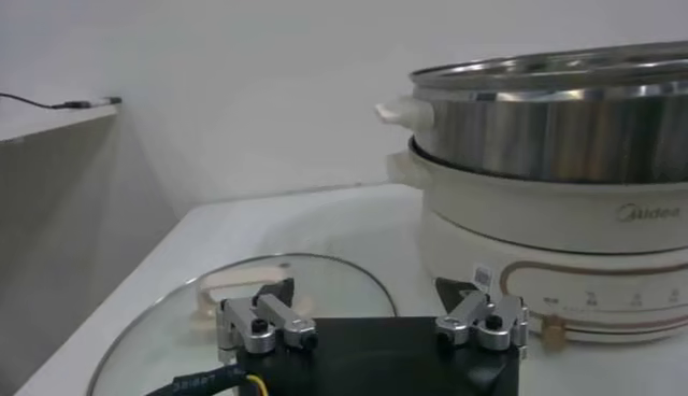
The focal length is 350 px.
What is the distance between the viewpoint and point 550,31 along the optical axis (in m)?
0.607

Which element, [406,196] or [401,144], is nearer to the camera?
[406,196]

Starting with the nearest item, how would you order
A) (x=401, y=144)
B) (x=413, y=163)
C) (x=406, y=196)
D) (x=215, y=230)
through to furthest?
(x=413, y=163), (x=215, y=230), (x=406, y=196), (x=401, y=144)

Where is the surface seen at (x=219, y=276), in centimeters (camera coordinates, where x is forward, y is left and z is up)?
(32.4, 11.7, -6.8)

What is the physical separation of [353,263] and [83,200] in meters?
0.599

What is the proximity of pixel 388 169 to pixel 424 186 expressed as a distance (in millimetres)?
52

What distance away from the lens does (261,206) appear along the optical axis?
66.5cm

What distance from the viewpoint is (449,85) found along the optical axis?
0.894 ft

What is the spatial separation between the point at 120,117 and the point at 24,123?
0.640ft

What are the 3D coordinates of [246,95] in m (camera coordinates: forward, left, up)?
(0.634, 0.181, 0.190)

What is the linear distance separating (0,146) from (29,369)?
571 mm

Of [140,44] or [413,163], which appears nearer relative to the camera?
[413,163]

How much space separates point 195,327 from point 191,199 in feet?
1.350

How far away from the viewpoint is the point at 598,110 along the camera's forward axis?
214 millimetres

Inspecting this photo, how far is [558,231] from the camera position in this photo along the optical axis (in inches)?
10.20

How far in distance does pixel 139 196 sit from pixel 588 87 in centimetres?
74.6

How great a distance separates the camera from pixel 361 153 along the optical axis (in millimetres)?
681

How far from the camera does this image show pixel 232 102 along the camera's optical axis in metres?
0.638

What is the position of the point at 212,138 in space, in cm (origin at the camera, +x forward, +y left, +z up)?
(66.1, 25.4, 11.8)

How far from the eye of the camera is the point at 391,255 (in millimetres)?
457

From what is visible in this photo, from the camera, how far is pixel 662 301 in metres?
0.258

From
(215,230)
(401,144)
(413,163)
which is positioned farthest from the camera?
(401,144)

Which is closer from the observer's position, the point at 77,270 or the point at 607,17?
the point at 607,17
